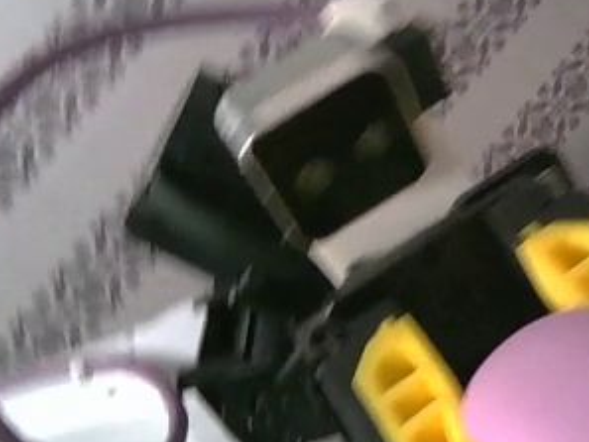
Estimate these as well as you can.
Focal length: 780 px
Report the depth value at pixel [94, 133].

74.1 cm

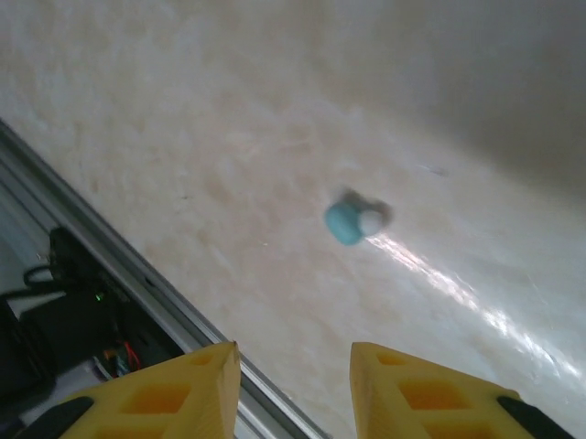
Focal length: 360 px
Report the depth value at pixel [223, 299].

24.6 cm

